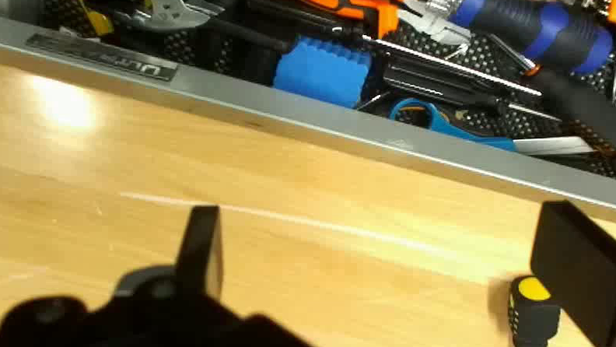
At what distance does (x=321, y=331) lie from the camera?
0.418 metres

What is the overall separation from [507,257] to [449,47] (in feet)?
0.526

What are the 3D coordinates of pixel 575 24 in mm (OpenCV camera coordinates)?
(180, -100, 390)

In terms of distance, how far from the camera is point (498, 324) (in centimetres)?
40.1

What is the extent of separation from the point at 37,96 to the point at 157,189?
0.089 meters

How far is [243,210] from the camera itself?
367 millimetres

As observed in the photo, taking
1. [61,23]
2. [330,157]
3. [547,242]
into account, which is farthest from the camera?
[61,23]

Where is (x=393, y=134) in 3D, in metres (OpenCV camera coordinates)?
(0.055, -0.025, 0.372)

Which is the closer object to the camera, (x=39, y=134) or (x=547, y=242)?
(x=547, y=242)

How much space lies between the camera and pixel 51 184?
37.0 centimetres

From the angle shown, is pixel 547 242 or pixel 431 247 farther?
pixel 431 247

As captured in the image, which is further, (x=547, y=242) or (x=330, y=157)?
(x=330, y=157)

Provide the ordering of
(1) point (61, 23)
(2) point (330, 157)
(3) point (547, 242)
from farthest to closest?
(1) point (61, 23), (2) point (330, 157), (3) point (547, 242)

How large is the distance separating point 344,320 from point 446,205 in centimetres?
12.1

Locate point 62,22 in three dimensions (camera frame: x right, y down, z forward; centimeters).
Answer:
(-18.9, -11.6, 44.0)

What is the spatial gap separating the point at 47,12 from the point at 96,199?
0.540 ft

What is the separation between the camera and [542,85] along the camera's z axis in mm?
424

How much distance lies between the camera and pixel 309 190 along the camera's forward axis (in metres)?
0.355

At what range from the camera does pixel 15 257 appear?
40.7 cm

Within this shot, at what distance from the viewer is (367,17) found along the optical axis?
0.403 meters

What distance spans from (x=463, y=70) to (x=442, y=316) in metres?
0.181

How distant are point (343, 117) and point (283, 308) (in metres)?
0.145

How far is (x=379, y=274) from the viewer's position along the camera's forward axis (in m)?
0.386
